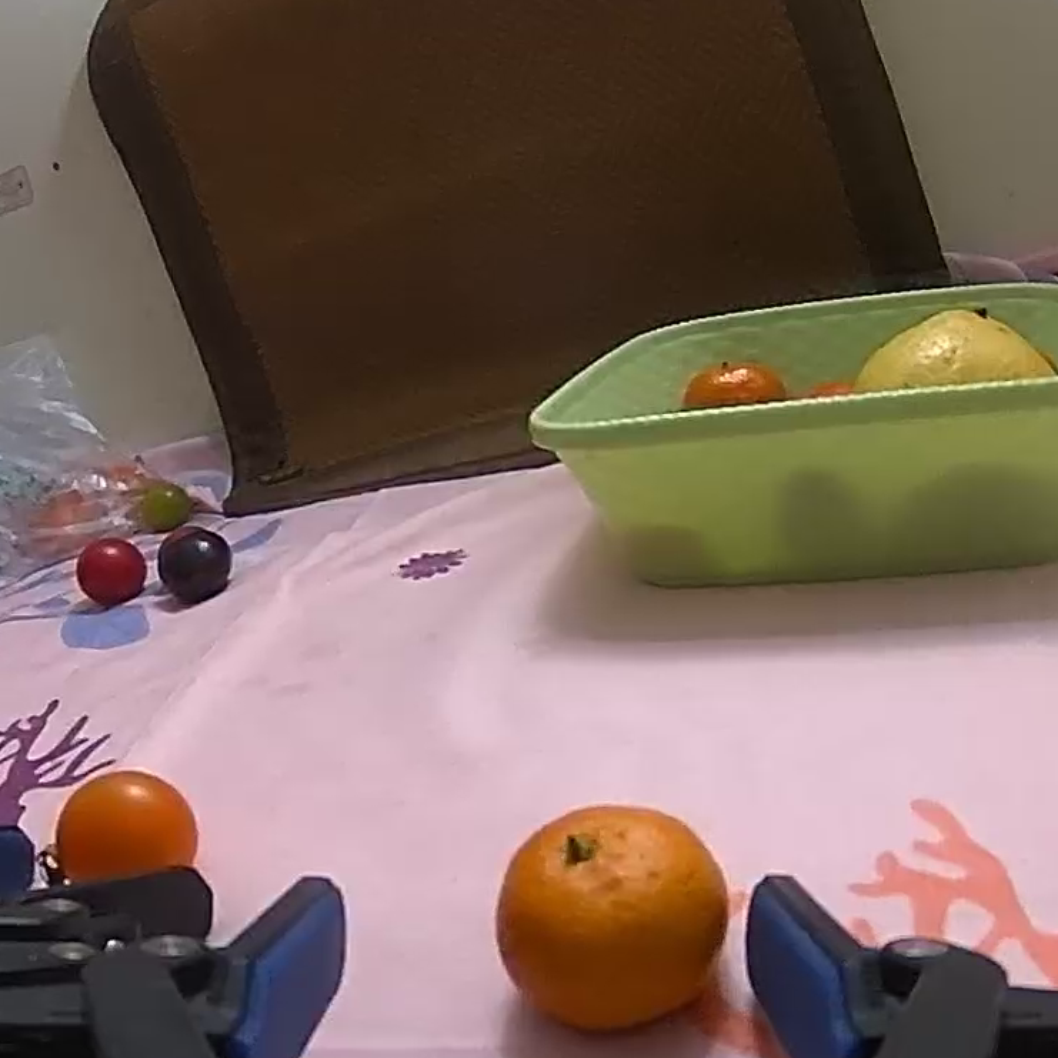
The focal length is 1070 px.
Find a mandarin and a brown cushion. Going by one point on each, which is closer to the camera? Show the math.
Mandarin: pixel (610, 918), depth ~ 15.1 cm
Brown cushion: pixel (510, 119), depth ~ 46.3 cm
Compare the depths: 15.1 < 46.3
Closer to the camera: mandarin
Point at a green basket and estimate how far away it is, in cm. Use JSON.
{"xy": [853, 476], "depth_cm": 25.7}
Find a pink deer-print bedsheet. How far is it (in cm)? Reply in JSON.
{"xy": [995, 704], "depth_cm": 21.0}
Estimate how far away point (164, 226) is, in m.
0.528
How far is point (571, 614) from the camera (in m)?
0.302
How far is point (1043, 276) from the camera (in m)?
0.432
